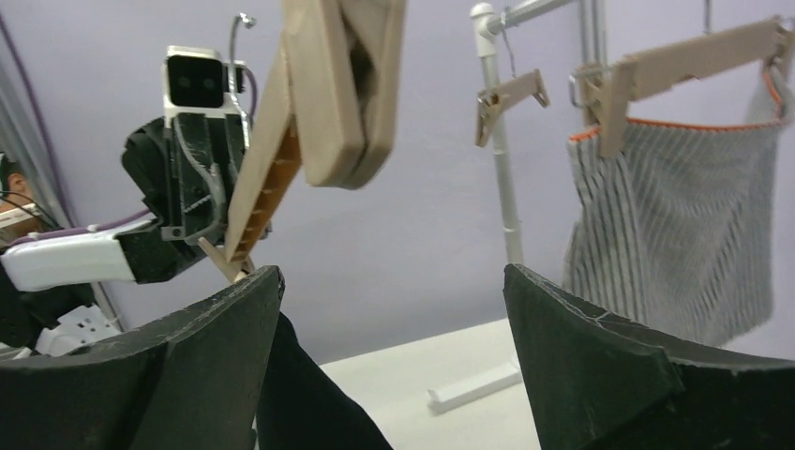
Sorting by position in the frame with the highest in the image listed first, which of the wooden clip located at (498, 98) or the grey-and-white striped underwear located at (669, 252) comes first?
The wooden clip.

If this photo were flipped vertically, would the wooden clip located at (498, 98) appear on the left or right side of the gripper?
Right.

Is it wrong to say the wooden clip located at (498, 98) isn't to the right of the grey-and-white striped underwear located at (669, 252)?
No.

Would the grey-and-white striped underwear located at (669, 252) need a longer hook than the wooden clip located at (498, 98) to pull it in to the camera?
No.

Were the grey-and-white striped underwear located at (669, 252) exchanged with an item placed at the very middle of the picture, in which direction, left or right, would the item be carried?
Right.

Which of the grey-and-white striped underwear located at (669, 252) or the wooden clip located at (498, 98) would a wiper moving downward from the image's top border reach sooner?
The wooden clip.

